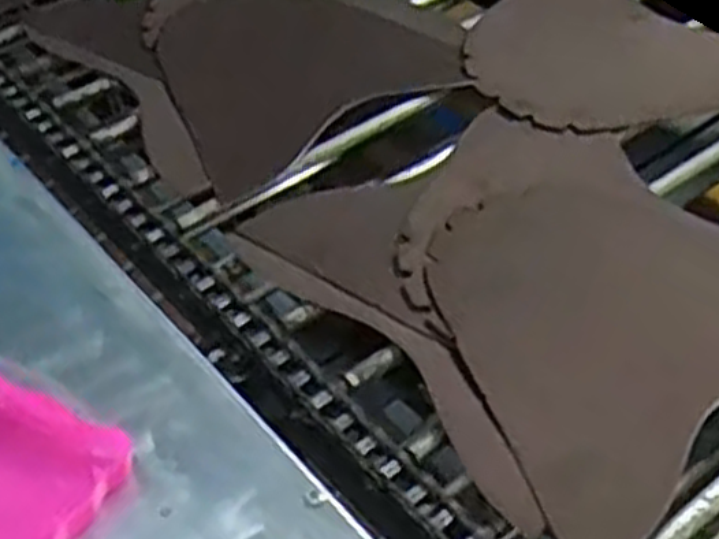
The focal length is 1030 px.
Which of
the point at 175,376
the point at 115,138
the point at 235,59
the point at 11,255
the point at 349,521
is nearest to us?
the point at 349,521

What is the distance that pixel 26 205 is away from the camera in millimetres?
645

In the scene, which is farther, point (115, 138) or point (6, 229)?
point (115, 138)

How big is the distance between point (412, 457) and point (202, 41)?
0.41m

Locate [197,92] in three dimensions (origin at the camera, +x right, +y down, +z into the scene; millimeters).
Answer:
(-130, -142, 817)

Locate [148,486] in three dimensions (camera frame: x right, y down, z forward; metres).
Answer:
(-0.104, 0.107, 0.507)

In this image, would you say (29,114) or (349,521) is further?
(29,114)

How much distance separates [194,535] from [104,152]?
330 mm

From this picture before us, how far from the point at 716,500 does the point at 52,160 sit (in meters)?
0.47

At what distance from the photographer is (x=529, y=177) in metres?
0.70

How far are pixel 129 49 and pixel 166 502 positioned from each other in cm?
42.5

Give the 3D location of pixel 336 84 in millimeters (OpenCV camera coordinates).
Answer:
(-19, -159, 878)

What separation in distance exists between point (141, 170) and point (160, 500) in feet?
0.91

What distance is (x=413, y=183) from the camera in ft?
2.27

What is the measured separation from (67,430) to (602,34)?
0.56 m

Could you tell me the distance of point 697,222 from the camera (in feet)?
2.21

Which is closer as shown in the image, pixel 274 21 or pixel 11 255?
pixel 11 255

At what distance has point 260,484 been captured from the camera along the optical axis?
50.9cm

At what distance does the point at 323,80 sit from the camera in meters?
0.87

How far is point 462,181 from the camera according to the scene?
0.69 metres

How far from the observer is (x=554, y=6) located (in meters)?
0.85

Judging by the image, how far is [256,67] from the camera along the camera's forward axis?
84.3 centimetres

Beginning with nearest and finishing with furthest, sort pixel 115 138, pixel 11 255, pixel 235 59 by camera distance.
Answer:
pixel 11 255
pixel 115 138
pixel 235 59
